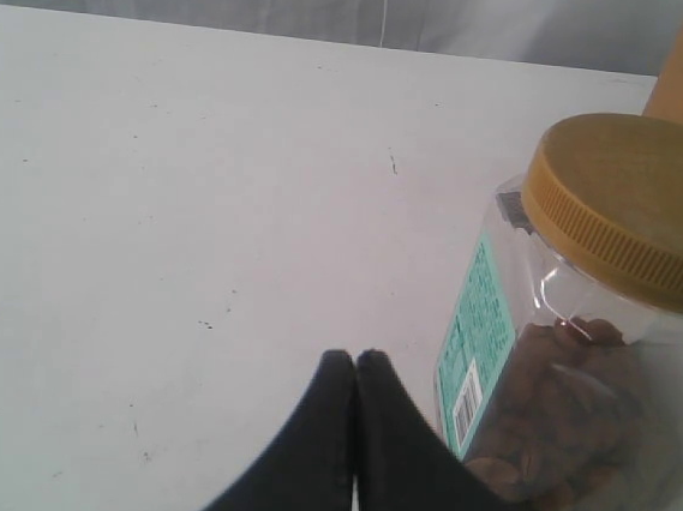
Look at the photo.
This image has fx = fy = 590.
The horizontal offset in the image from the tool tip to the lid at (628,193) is 0.084 m right.
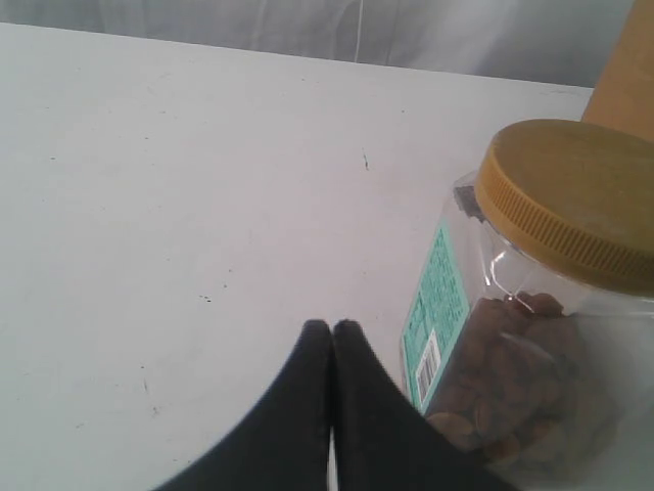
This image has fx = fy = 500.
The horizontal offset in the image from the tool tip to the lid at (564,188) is 0.084 m right.
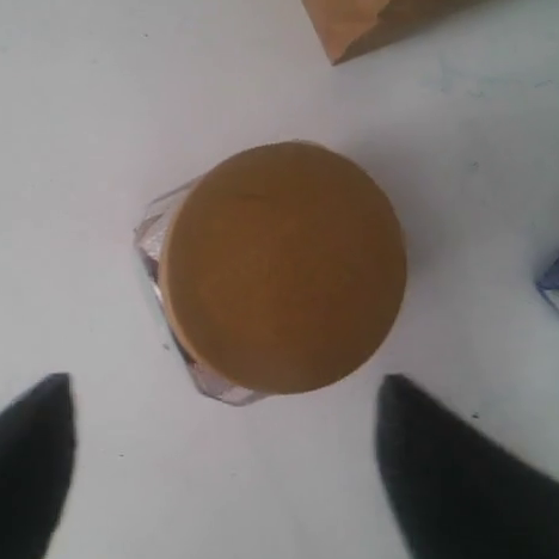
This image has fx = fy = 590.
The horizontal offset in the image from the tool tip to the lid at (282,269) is 0.022 m right.
